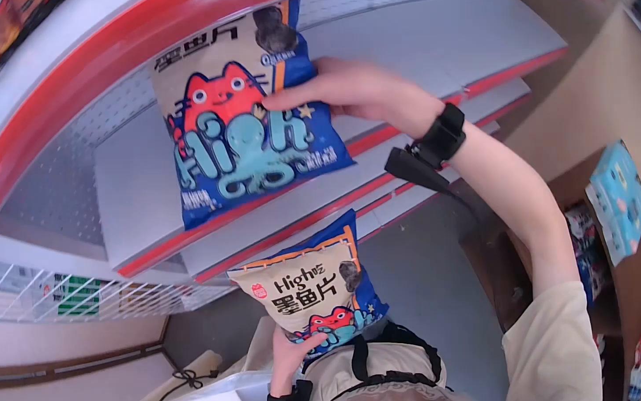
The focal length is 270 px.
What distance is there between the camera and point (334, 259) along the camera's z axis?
39.6 centimetres

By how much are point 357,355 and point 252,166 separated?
439 millimetres

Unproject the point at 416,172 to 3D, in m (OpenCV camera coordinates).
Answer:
(0.102, -0.030, 0.276)

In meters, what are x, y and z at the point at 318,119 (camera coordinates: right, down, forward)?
(-0.001, -0.081, 0.266)

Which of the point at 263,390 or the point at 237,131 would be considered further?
the point at 263,390

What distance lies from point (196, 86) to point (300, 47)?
0.110 meters

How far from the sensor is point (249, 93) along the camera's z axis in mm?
239

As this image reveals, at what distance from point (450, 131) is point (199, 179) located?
246 mm

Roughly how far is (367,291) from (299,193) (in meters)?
0.309

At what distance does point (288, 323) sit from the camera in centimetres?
40.0

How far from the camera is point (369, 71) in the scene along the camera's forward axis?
0.748ft

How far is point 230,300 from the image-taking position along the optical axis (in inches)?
55.91

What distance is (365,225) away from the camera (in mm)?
1345

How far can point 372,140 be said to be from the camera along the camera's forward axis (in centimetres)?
43.0

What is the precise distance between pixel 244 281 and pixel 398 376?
33.1cm

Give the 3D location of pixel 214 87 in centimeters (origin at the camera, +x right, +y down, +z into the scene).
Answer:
(-9.5, -10.4, 22.1)

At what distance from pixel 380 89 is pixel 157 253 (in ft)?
1.252

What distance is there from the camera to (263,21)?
8.40 inches

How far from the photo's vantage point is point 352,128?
0.407 m
